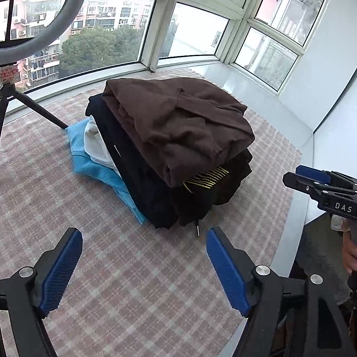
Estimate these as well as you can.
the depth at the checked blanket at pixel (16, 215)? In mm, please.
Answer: The checked blanket at pixel (16, 215) sits about 256 millimeters away.
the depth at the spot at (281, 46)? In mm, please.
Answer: The spot at (281, 46) sits about 864 millimeters away.
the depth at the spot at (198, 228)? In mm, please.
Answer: The spot at (198, 228) sits about 372 millimeters away.
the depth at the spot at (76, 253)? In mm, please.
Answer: The spot at (76, 253) sits about 93 millimeters away.
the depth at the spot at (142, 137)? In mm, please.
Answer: The spot at (142, 137) sits about 258 millimeters away.
